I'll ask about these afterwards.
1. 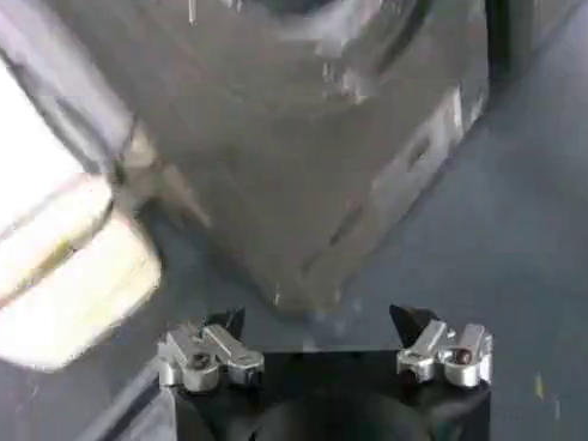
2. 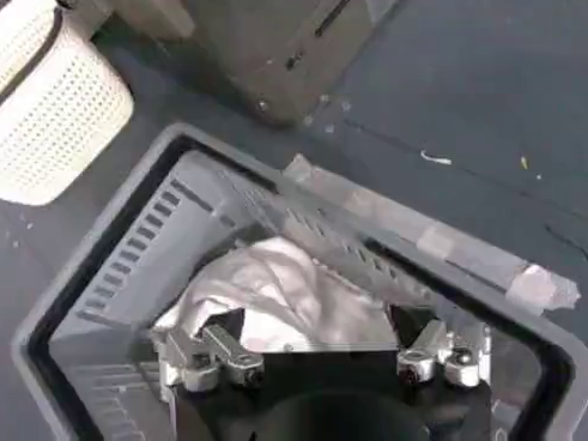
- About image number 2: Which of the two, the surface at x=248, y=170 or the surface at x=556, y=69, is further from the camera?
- the surface at x=556, y=69
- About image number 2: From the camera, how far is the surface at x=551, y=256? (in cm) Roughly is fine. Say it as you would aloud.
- forty-five centimetres
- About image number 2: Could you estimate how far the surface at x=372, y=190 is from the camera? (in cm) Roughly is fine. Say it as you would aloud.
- fifty-eight centimetres
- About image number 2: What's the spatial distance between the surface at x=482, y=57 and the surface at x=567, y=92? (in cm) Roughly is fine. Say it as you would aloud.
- thirteen centimetres
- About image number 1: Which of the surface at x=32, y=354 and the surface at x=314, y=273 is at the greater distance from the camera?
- the surface at x=32, y=354
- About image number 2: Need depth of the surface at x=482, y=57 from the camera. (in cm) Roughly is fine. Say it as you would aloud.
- fifty-eight centimetres
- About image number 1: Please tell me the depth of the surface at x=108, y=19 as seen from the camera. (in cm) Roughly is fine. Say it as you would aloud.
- thirty-six centimetres
